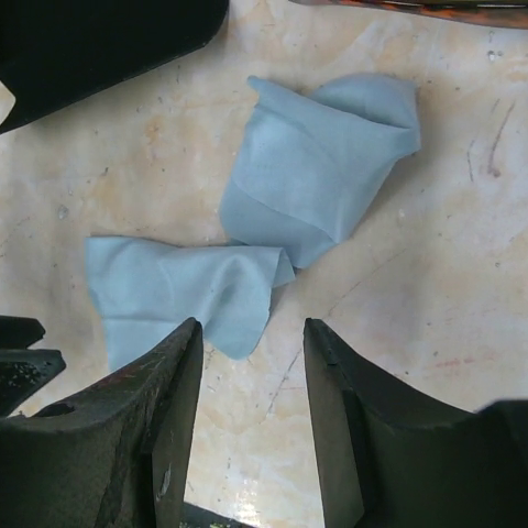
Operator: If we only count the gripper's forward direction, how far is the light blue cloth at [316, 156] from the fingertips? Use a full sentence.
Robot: The gripper's remaining advance to be level with the light blue cloth at [316, 156] is 0.069 m.
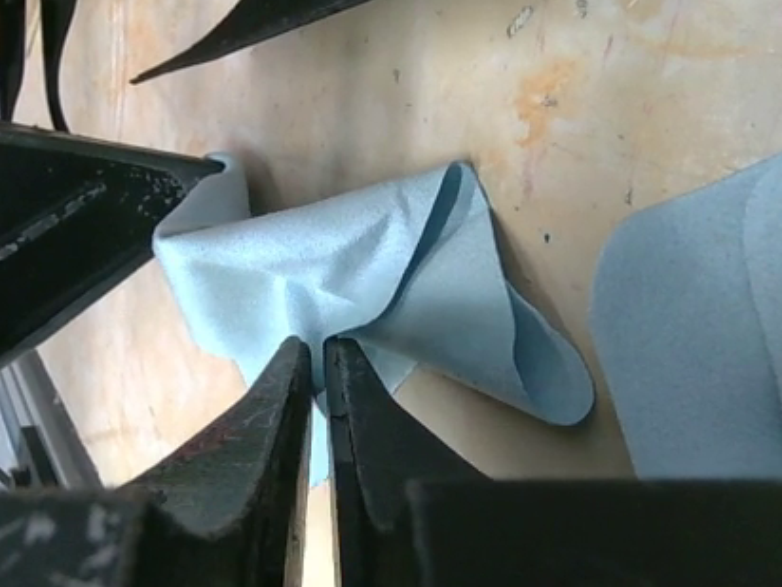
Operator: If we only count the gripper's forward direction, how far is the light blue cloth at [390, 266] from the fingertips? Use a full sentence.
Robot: The gripper's remaining advance to be level with the light blue cloth at [390, 266] is 0.006 m.
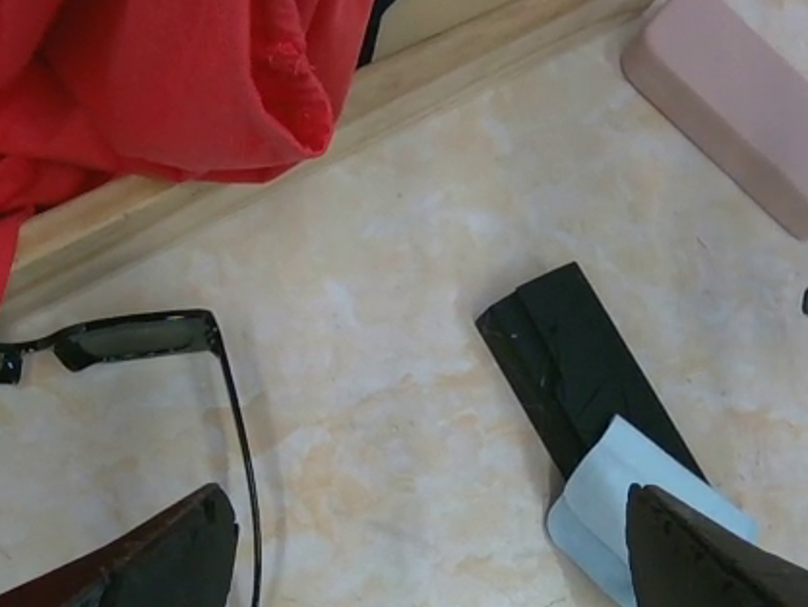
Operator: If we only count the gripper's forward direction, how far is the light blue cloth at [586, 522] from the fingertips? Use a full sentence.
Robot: The gripper's remaining advance to be level with the light blue cloth at [586, 522] is 0.109 m.
